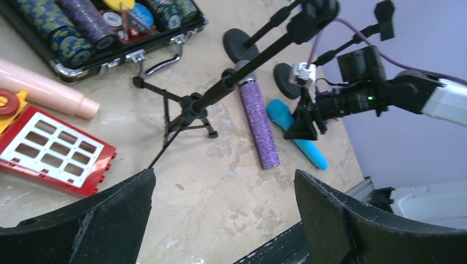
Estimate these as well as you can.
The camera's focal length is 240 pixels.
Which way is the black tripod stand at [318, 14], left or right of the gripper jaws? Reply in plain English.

Relative to the gripper, the black tripod stand at [318, 14] is on the right.

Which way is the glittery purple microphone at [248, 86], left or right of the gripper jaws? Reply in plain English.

Relative to the gripper, the glittery purple microphone at [248, 86] is on the right.

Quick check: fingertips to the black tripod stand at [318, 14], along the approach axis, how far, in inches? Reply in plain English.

Along the gripper's pointing direction, the black tripod stand at [318, 14] lies ahead of the fingertips by 3.9 inches.

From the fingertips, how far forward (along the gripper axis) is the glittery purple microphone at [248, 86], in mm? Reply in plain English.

In the pointing direction, the distance still to close between the jaws and the glittery purple microphone at [248, 86] is 326 millimeters.

